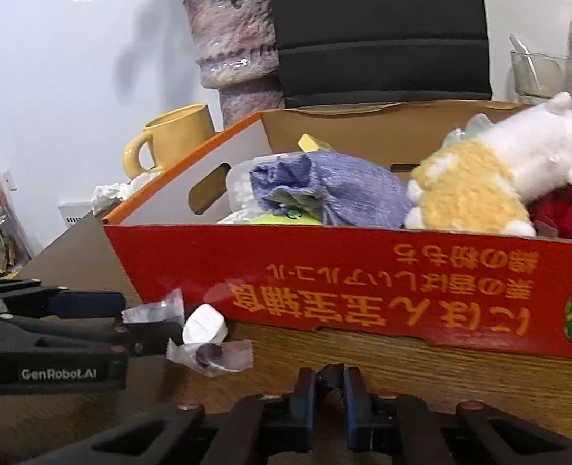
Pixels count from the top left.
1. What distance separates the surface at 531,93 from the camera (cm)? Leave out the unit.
39.0
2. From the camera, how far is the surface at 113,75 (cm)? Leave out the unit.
76.7
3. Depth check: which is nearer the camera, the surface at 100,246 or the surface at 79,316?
surface at 79,316
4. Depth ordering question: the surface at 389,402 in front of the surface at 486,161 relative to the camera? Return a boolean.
true
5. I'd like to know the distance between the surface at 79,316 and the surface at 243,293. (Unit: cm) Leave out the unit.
12.2
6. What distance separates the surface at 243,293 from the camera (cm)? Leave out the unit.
20.8
